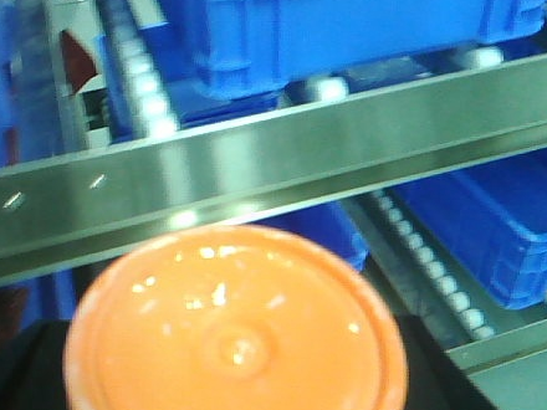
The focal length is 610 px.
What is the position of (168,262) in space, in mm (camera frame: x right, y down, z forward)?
(-17, 9, 98)

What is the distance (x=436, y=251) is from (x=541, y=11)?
55.1 cm

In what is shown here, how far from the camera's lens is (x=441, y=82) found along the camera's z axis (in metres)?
0.495

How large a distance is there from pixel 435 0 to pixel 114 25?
0.327 metres

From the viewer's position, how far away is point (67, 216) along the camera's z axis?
0.421 meters

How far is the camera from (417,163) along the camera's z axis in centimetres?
53.1

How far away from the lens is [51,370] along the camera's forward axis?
95mm

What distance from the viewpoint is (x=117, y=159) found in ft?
1.379

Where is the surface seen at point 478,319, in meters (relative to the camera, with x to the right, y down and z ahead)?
(0.340, 0.192, 1.079)

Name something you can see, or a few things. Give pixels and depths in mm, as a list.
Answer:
- round orange cap (234, 347): 89 mm

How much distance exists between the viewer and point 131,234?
1.493 feet

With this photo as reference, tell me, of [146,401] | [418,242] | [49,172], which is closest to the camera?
[146,401]

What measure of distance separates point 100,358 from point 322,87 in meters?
0.480

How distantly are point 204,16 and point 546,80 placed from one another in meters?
0.285

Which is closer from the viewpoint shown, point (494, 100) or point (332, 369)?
point (332, 369)

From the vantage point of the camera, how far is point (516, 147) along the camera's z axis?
559 millimetres

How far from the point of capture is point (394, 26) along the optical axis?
1.759 feet

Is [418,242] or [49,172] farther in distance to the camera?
[418,242]
